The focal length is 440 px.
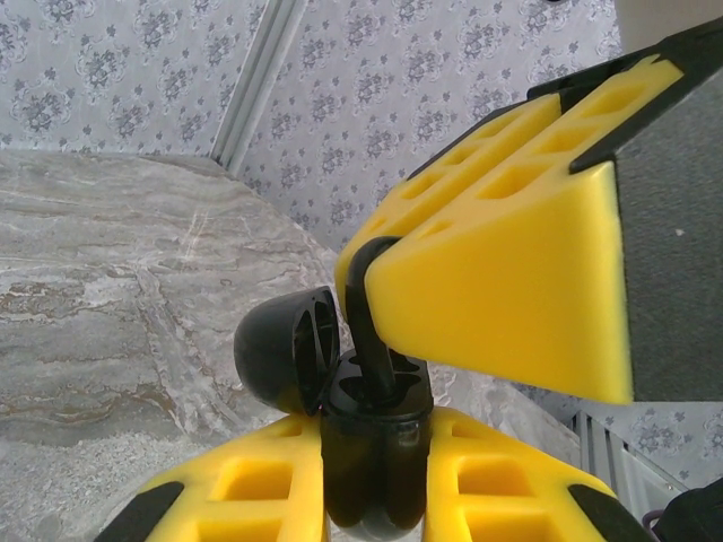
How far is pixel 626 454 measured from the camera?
607 millimetres

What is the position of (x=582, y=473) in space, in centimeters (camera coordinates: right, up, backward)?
(3.2, -3.0, -6.4)

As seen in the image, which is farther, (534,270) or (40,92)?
(40,92)

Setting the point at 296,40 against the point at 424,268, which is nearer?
the point at 424,268

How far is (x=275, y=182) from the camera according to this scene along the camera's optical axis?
0.800 metres

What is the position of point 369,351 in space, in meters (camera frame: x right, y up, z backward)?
(0.001, -0.014, -0.078)

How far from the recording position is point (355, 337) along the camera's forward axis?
0.079 meters

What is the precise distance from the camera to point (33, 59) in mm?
477

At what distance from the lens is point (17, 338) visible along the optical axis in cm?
30.4

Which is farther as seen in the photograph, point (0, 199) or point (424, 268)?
point (0, 199)

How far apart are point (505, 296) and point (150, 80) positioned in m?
0.691

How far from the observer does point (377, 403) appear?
7.7 cm

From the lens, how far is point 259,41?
2.374 ft

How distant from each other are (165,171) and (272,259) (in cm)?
21.5

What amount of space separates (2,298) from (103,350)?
81 millimetres

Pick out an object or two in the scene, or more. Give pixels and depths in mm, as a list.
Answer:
- upright black charging case [380, 395]: 78 mm

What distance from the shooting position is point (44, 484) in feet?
0.789

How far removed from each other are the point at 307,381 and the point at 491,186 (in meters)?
0.047
